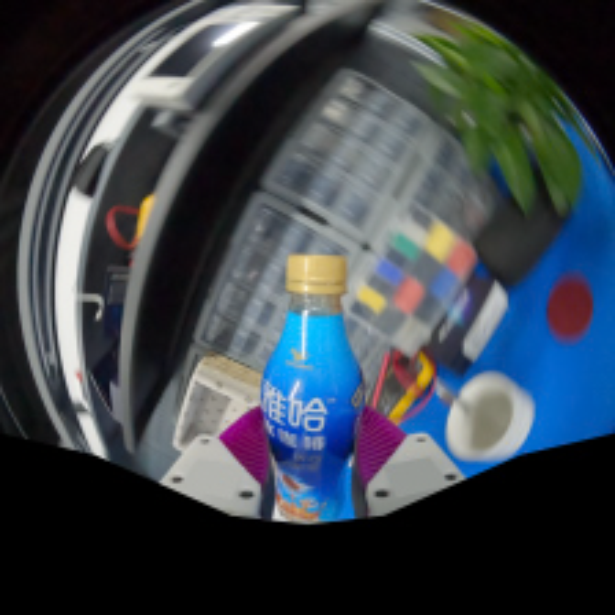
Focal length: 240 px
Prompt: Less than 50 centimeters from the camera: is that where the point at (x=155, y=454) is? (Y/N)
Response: N.

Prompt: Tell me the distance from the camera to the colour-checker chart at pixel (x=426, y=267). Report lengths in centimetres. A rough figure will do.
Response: Looks like 32 centimeters.

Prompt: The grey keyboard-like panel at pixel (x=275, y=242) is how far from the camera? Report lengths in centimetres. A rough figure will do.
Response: It's about 35 centimeters away.

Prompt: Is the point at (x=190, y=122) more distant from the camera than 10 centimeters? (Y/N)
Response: Y.

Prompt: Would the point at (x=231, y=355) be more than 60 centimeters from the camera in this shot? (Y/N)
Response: N.

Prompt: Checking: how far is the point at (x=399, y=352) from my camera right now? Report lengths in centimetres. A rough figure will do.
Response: Around 39 centimeters.

